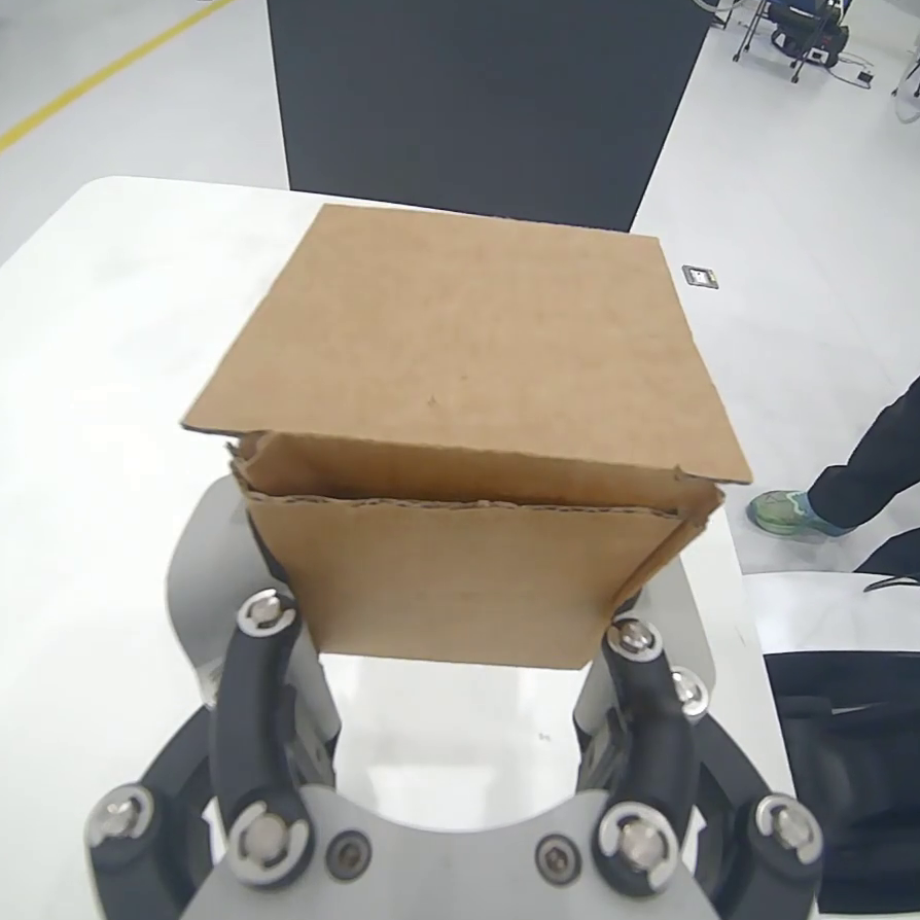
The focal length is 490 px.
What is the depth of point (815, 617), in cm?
67.7
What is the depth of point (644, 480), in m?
0.07
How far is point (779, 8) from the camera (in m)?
3.82
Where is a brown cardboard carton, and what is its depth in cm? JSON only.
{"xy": [481, 426], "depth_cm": 7.2}
